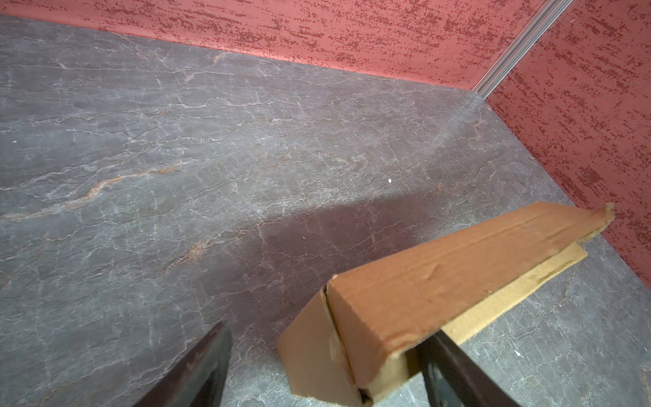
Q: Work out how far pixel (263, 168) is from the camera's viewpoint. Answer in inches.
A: approximately 11.7 inches
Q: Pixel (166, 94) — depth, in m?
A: approximately 0.314 meters
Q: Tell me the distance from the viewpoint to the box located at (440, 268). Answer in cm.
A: approximately 10.3 centimeters
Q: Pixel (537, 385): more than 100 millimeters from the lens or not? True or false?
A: true
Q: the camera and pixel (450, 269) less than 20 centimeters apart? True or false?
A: true
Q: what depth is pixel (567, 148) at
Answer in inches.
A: approximately 21.4 inches
